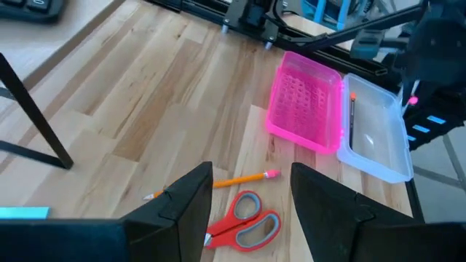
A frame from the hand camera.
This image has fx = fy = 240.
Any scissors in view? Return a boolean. true
